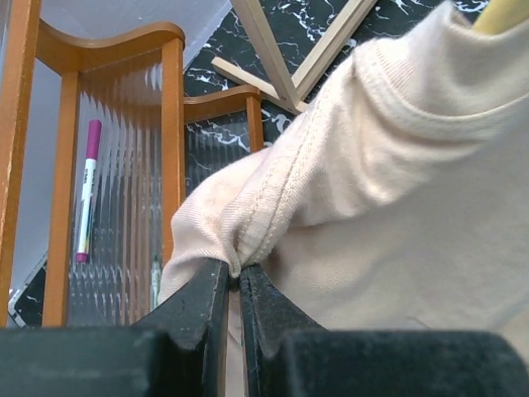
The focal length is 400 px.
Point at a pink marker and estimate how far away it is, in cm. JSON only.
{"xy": [96, 125], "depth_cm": 39.5}
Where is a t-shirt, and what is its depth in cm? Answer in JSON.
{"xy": [407, 206], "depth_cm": 15.2}
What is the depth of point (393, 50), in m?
0.127
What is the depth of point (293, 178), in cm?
12.3
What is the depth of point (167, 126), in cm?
36.6
